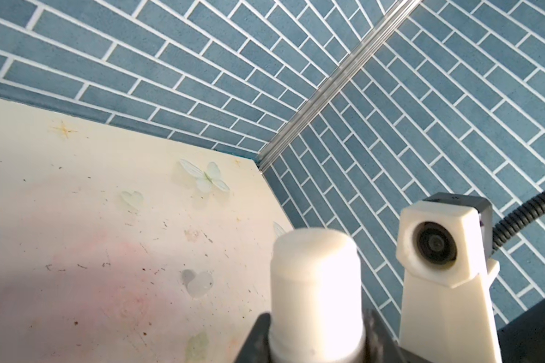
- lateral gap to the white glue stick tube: Right by 0.001 m
